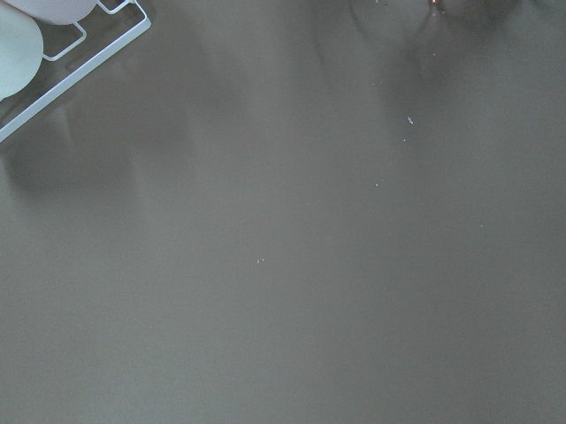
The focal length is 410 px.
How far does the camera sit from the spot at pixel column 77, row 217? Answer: About 0.390 m.
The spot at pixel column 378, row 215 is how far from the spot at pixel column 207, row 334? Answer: About 0.197 m.
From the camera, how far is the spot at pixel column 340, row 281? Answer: About 0.390 m.
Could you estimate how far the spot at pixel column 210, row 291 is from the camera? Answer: About 0.388 m.
